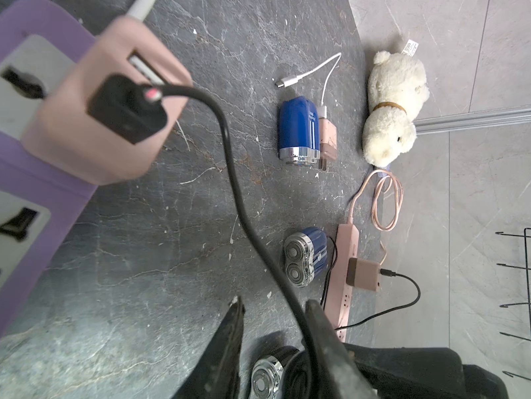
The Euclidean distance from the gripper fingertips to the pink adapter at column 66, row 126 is 91 mm.
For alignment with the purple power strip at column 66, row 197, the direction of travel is left.
